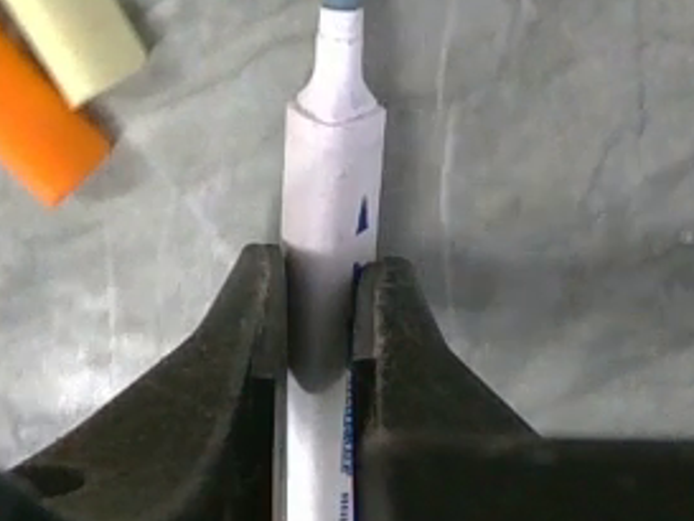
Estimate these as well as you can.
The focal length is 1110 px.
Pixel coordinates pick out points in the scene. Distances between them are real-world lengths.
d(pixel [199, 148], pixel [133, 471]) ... 7.8 centimetres
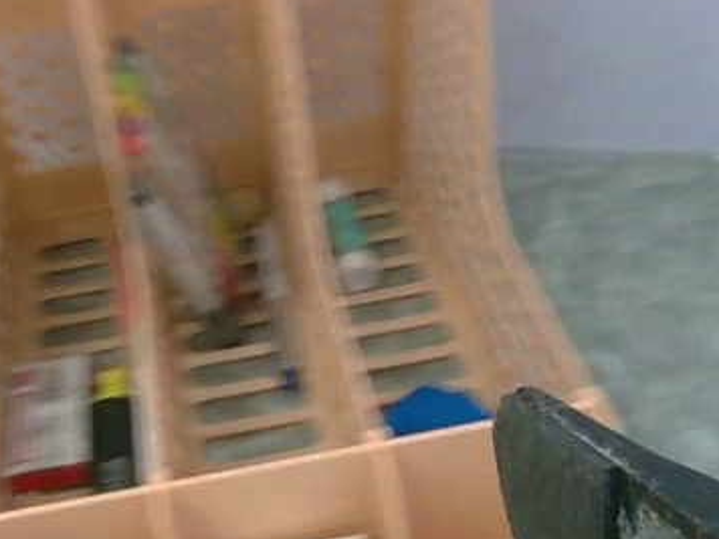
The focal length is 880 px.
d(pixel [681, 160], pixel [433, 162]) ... 19.3 centimetres
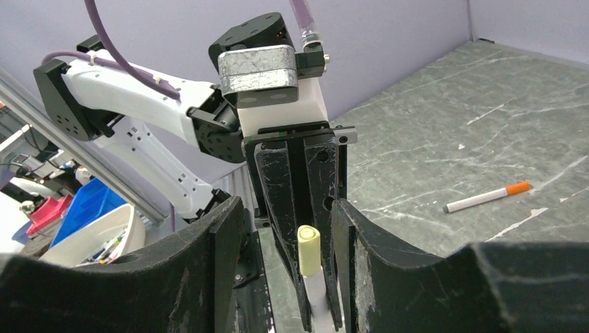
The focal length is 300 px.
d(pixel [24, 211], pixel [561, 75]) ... 182.1 centimetres
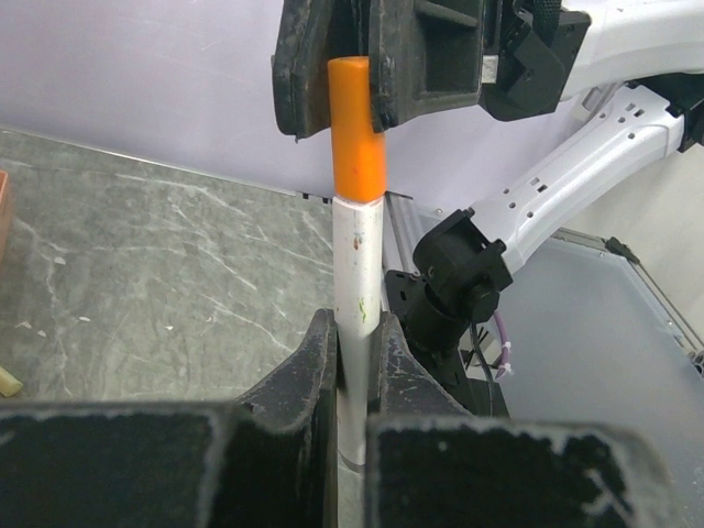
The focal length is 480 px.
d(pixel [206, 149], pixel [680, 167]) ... 98.1 centimetres
